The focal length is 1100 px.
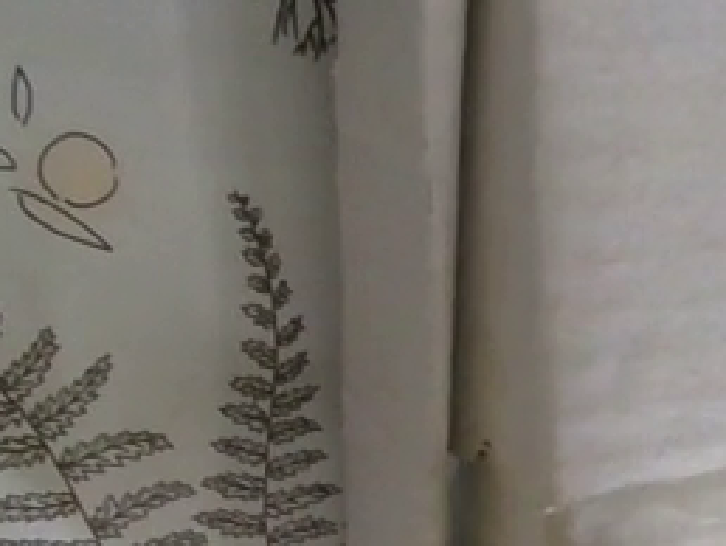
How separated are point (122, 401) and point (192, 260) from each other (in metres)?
0.02

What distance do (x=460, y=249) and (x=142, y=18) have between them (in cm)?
3.8

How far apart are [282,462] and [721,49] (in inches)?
2.51

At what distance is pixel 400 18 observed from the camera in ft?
0.34

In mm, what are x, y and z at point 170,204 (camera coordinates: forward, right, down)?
(113, -19, -7)

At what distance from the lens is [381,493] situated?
4.57 inches

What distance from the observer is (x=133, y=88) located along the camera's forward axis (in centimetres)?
10.9

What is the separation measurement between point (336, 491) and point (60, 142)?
0.05 m

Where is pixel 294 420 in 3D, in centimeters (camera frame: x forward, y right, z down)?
(12.2, -0.8, 1.7)

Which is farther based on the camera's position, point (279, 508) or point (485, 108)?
point (279, 508)

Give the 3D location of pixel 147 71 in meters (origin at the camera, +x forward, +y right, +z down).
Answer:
(0.109, -0.021, -0.019)

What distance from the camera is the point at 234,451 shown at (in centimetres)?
12.0

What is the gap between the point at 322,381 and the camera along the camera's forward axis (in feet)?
0.40

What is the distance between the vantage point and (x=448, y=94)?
102 mm

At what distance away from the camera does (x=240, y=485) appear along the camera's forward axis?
12.1 cm

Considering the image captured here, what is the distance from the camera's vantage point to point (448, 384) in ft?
0.35

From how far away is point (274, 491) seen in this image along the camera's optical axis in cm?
12.3

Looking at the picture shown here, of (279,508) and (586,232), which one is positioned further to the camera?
(279,508)

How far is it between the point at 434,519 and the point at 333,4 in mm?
53
